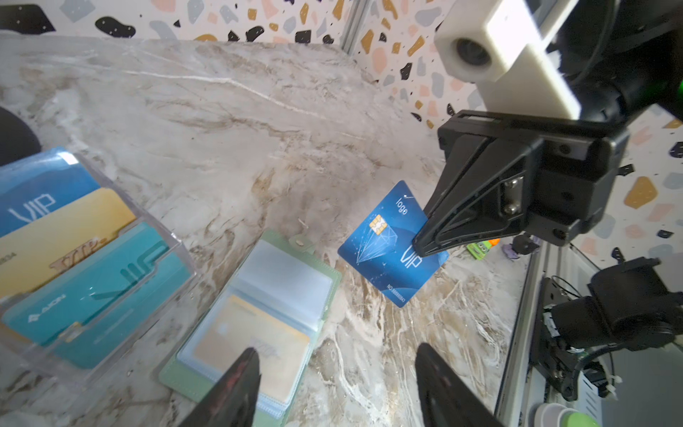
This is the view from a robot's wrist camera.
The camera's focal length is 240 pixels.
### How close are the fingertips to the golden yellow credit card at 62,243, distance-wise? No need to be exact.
About 20 cm.

